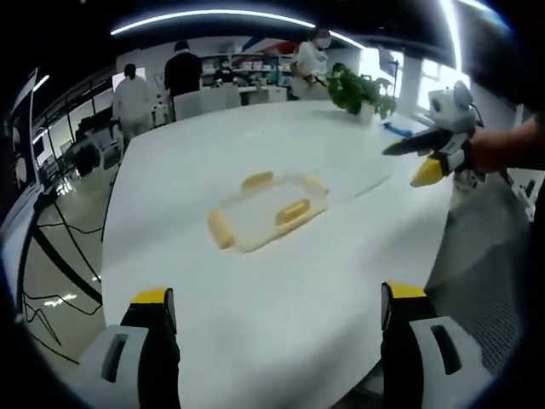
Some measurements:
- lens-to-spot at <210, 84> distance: 3752 mm
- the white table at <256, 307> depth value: 171 mm
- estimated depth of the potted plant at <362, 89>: 653 mm
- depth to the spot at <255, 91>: 2960 mm
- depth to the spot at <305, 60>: 1262 mm
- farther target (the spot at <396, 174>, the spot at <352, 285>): The spot at <396, 174>
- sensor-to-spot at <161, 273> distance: 189 mm
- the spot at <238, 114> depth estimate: 848 mm
